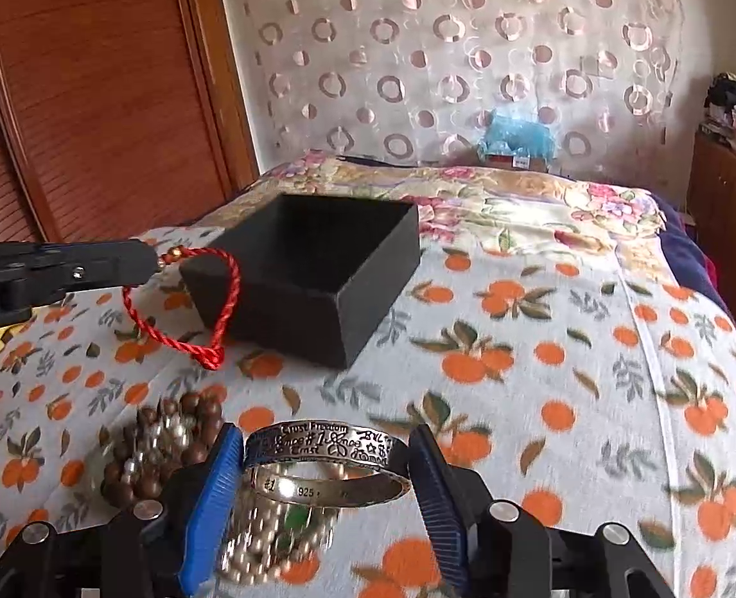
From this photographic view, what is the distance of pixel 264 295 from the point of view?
8.81 inches

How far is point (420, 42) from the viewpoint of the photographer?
5.396 feet

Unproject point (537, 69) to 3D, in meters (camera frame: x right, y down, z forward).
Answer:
(0.839, -1.115, 1.549)

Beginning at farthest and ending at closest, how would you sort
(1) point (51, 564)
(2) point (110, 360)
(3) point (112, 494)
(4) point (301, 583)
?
(2) point (110, 360) → (3) point (112, 494) → (4) point (301, 583) → (1) point (51, 564)

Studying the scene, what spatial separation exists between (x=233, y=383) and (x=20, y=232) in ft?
2.85

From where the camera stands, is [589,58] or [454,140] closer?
[589,58]

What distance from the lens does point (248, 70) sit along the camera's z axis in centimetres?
196.3

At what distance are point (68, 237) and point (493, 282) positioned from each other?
38.28 inches

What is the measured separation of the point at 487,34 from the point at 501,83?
26.2cm

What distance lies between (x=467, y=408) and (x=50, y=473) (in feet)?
0.87

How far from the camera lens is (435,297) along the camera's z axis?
287 millimetres

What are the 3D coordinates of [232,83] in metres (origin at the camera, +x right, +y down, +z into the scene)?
(-0.743, -1.274, 1.957)

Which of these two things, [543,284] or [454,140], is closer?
[543,284]

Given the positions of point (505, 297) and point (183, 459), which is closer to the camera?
point (183, 459)

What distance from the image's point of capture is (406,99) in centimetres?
185.3

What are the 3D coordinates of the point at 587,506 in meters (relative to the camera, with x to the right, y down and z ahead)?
(0.108, 0.094, 0.148)

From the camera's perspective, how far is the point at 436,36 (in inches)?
63.24

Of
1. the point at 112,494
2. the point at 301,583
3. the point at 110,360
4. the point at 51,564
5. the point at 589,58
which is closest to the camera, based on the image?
the point at 51,564

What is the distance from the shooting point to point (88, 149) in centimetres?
78.6

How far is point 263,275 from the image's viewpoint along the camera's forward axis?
32.3 cm

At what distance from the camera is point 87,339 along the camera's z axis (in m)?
0.29

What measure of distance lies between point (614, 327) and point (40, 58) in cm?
116.2

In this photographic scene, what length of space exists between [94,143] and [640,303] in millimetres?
1141
